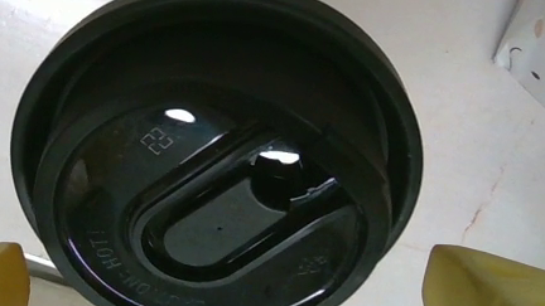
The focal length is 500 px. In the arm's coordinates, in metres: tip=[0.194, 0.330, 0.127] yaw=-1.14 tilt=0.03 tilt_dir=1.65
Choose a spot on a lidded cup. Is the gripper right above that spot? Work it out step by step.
Lidded cup: pixel (216, 156)
Spot straight below the gripper: (227, 247)
Offset right in the image: about -0.002 m
Offset up in the image: about 0.024 m
Image right, in the arm's axes = (cos(yaw), sin(yaw)) = (cos(-1.14), sin(-1.14)) = (0.418, -0.909)
Image up, in the arm's axes = (-sin(yaw), cos(yaw)) = (0.909, 0.418)
Move = offset right * image right + offset up * image up = -0.002 * (0.418, -0.909) + 0.024 * (0.909, 0.418) = (0.021, 0.012) m
New position = tip + move = (0.194, 0.330) + (0.021, 0.012) = (0.215, 0.342) m
Length of the move = sqrt(0.021^2 + 0.012^2) = 0.024 m
Lined up (within 0.02 m)? 0.024 >= 0.02, so no
